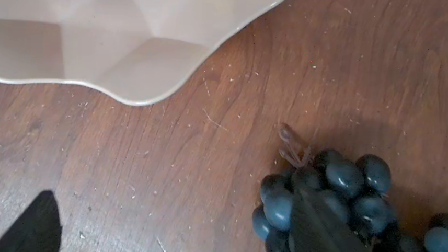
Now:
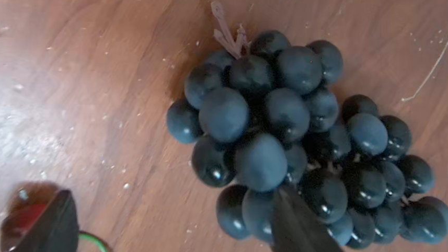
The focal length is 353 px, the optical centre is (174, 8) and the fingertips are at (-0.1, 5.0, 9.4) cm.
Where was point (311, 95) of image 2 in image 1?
[357, 198]
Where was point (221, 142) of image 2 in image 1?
[281, 231]
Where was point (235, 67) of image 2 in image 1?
[295, 176]
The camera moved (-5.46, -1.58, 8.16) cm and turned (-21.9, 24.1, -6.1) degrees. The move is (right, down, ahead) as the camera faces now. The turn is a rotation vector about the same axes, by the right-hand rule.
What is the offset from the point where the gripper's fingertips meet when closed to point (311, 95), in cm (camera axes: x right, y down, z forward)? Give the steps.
Match in image 1: (357, 198)
Lens distortion: small
Corrected for the turn = (357, 198) rotated by (21.9, -24.1, 6.1) degrees = (173, 44)
Shift in x = 173 − 311 = -138 px
Pixels from centre = 173 − 174 = -1 px
Depth = (focal length × move right − pixels from centre × move ahead) ÷ shift = (353 × (-5.46) − (-1) × 8.16) ÷ (-138) = (-1927.38 − (-8.16)) ÷ (-138) = -1919.22 ÷ (-138) = 13.9 cm
Right of the camera ≈ 5.4 cm
Down from the camera ≈ 3.2 cm
Offset = (right, down, depth) − fingertips = (5.4, 3.2, 13.9) − (-0.1, 5.0, 9.4) = (5.5, -1.8, 4.5) cm
If I closed now, would that point be between the fingertips? no
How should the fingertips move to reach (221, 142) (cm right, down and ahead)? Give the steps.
Match in image 1: (281, 231)
Lens distortion: small
Corrected for the turn = (281, 231) rotated by (21.9, -24.1, 6.1) degrees = (110, 70)
Shift in x = 110 − 221 = -111 px
Pixels from centre = 110 − 174 = -64 px
Depth = (focal length × move right − pixels from centre × move ahead) ÷ shift = (353 × (-5.46) − (-64) × 8.16) ÷ (-111) = (-1927.38 − (-522.24)) ÷ (-111) = -1405.14 ÷ (-111) = 12.7 cm
Right of the camera ≈ 1.7 cm
Down from the camera ≈ 4.5 cm
Offset = (right, down, depth) − fingertips = (1.7, 4.5, 12.7) − (-0.1, 5.0, 9.4) = (1.8, -0.5, 3.3) cm
If I closed now, would that point be between the fingertips? no
